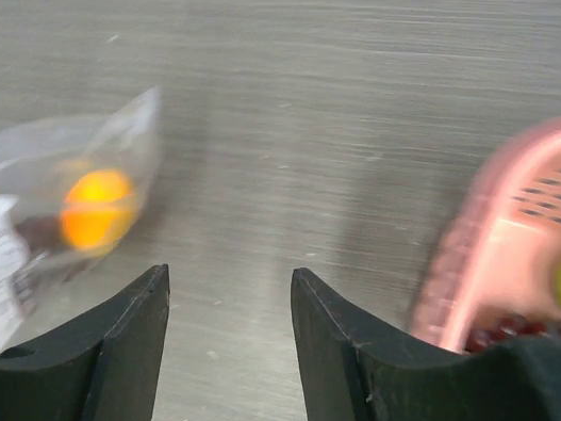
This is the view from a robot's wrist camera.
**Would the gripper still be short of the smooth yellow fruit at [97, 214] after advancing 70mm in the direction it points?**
Yes.

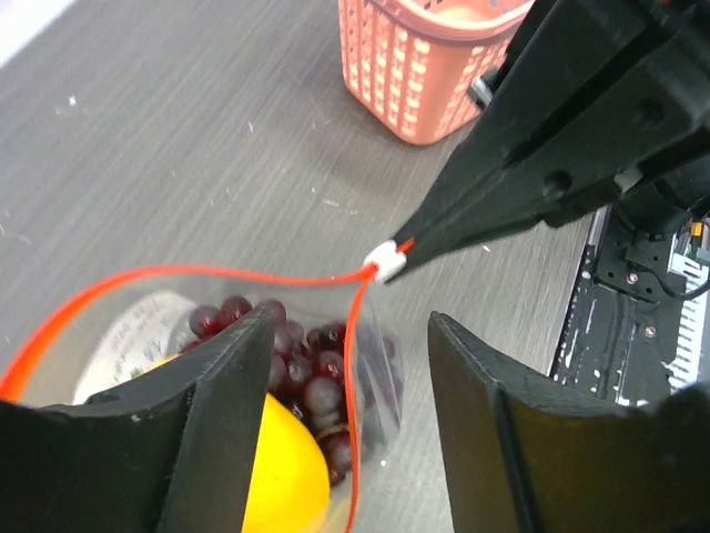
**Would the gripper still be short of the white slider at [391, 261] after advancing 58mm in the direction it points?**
No.

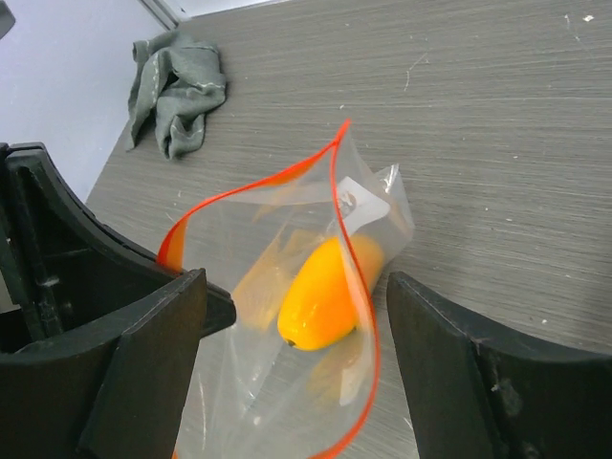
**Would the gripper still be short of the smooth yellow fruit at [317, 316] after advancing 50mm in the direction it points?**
Yes.

